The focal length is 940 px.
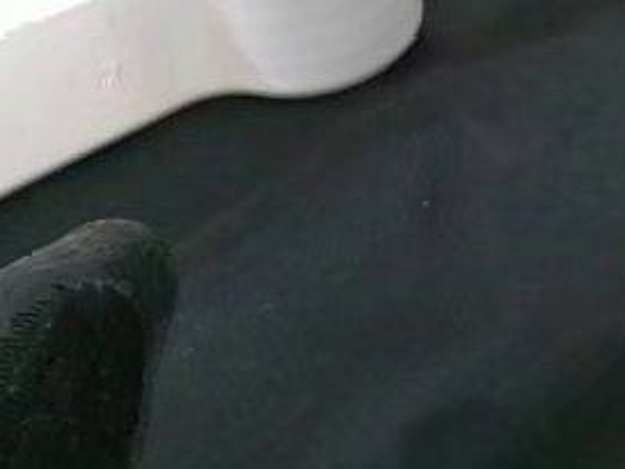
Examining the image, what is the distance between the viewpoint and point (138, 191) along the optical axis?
23.3cm

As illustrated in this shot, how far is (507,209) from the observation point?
0.695 ft

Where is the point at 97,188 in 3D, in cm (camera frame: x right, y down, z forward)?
(-5.2, -1.2, 23.6)

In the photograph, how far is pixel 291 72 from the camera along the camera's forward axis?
238 millimetres

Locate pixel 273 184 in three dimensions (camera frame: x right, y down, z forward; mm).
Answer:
(-9, -12, 228)

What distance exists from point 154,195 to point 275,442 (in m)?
0.073

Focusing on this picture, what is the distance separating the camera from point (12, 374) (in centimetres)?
7.4

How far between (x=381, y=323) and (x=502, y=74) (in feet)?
0.264

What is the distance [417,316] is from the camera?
0.200 meters

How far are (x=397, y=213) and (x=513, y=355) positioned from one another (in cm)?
4.6

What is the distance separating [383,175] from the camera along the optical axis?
0.738 ft

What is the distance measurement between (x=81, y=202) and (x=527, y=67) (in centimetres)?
11.8

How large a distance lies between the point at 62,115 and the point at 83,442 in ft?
0.547

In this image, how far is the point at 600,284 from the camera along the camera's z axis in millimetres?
196

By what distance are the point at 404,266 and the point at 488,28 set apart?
0.083 m

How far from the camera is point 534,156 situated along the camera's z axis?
22.0 cm

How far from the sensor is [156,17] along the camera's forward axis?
22.6cm

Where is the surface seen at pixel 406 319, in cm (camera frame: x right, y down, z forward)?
(2.0, 1.8, 20.0)
